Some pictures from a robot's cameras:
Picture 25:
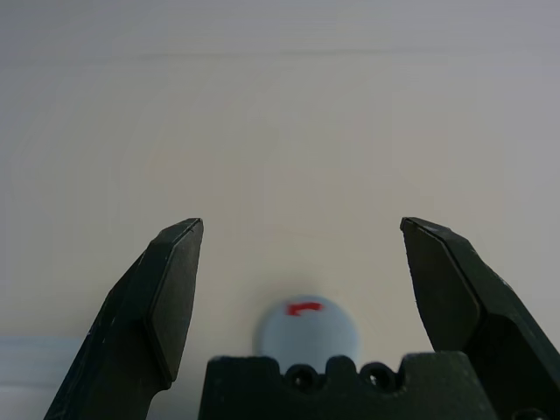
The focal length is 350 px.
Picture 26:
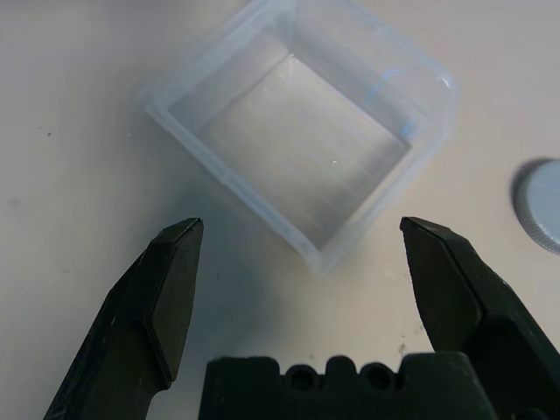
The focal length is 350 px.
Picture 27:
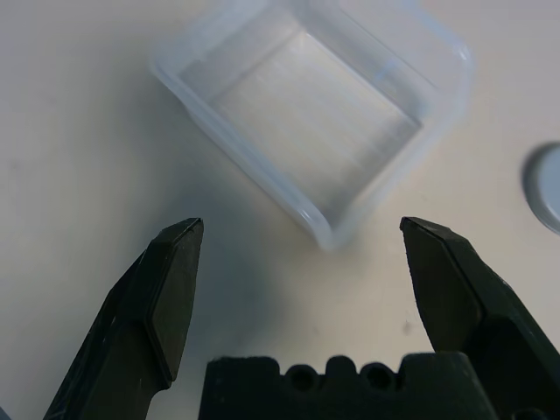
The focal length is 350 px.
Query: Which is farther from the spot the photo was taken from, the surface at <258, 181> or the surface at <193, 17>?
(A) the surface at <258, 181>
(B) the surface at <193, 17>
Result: (B)
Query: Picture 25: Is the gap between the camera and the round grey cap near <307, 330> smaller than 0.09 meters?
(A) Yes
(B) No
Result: (B)
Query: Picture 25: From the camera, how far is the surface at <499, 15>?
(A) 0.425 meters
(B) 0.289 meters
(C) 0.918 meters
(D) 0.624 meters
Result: (A)
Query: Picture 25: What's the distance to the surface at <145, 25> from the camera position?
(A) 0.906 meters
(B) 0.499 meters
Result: (B)
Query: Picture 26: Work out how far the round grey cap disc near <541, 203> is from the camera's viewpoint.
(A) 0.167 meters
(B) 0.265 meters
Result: (A)
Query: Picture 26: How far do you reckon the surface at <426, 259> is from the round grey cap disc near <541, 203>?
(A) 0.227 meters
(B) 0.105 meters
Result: (B)
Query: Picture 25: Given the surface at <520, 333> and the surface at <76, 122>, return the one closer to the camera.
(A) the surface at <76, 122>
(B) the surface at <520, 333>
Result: (B)
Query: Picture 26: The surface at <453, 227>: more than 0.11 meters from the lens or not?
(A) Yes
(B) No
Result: (A)
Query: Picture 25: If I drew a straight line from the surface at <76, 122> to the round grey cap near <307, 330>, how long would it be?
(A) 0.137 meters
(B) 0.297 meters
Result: (B)
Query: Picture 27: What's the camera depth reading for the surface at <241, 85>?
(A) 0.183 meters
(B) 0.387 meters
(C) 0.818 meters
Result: (A)
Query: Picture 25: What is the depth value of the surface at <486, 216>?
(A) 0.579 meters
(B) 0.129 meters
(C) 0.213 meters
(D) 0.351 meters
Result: (C)
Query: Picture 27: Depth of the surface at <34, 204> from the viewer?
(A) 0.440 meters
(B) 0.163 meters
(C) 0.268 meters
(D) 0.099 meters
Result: (B)
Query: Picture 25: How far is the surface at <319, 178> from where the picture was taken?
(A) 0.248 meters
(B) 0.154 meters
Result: (A)
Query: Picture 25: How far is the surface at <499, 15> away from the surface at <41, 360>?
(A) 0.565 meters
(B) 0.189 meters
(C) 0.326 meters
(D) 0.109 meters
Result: (A)
